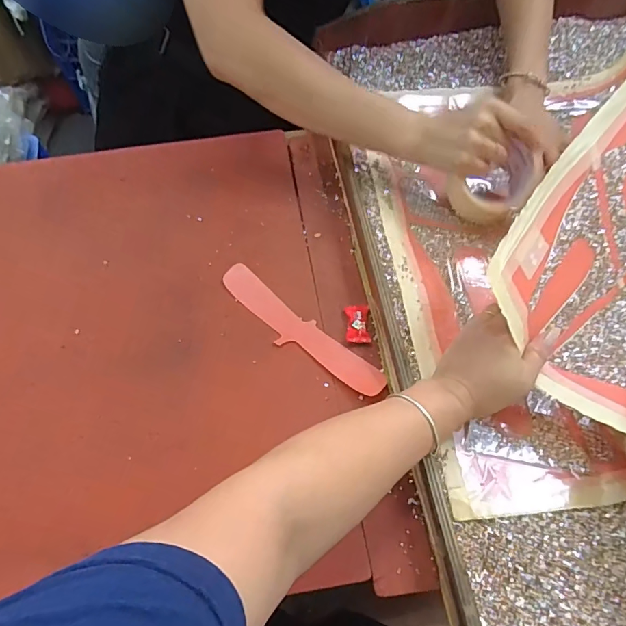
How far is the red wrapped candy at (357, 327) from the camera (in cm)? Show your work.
Edges: (356, 305), (358, 344)
True size: about 4.3 cm
Size in pixels = sqrt((358 - 356)^2 + (344 - 305)^2) = 39 px
Focal length: about 450 px
Distance from the camera = focal length * true size / size in pixels = 450 * 4.3 / 39 = 49.6 cm
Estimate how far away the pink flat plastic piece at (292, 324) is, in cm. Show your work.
Edges: (223, 275), (377, 396)
True size: about 21.9 cm
Size in pixels = sqrt((377 - 223)^2 + (396 - 275)^2) = 196 px
Distance from the camera = focal length * true size / size in pixels = 450 * 21.9 / 196 = 50.3 cm
